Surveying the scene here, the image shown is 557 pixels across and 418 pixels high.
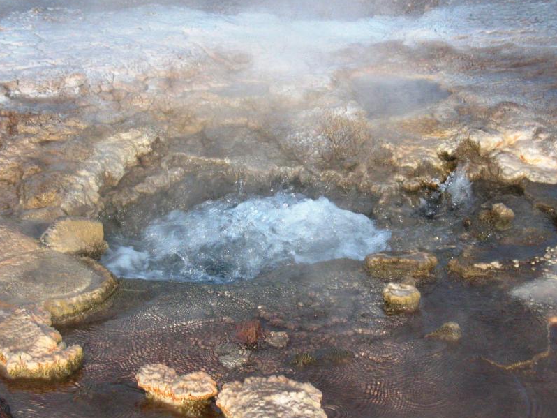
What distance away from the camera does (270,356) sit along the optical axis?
2595 mm

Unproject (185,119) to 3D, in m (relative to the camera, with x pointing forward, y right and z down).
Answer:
(4.49, -0.68, -0.65)

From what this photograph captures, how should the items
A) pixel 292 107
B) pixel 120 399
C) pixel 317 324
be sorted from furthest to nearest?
pixel 292 107 → pixel 317 324 → pixel 120 399

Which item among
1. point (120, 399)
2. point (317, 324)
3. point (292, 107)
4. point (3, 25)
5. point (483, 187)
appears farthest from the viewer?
point (3, 25)

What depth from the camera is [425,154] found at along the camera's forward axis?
410 centimetres

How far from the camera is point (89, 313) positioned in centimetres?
284

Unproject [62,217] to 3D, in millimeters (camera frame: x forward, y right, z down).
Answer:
(3346, -1177, 46)

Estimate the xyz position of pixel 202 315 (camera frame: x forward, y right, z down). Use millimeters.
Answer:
(2840, -352, 493)

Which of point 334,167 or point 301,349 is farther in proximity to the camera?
point 334,167

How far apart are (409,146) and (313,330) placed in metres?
1.84

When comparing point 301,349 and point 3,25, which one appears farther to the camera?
point 3,25

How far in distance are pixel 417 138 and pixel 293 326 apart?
1.97m

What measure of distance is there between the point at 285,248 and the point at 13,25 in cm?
354

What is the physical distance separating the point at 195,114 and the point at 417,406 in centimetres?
288

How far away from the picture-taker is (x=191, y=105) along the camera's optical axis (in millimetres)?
4579

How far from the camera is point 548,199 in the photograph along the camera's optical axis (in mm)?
3591

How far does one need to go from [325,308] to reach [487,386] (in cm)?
84

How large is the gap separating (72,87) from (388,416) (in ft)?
11.4

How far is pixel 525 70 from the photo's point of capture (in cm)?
511

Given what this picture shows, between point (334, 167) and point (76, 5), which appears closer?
point (334, 167)

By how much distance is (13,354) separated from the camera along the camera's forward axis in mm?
2452

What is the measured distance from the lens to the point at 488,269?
124 inches

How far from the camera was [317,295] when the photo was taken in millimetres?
3041
